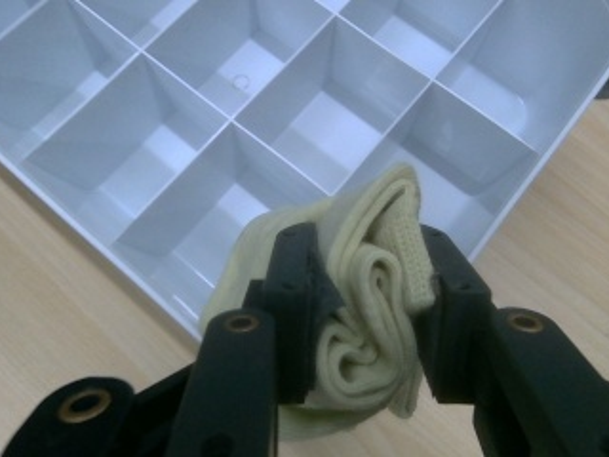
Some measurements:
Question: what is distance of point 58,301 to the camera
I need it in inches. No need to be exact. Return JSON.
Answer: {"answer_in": 9}

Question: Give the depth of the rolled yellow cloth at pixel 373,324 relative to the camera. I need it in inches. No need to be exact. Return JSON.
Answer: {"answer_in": 3}

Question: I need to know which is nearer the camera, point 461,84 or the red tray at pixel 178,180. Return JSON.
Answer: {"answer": null}

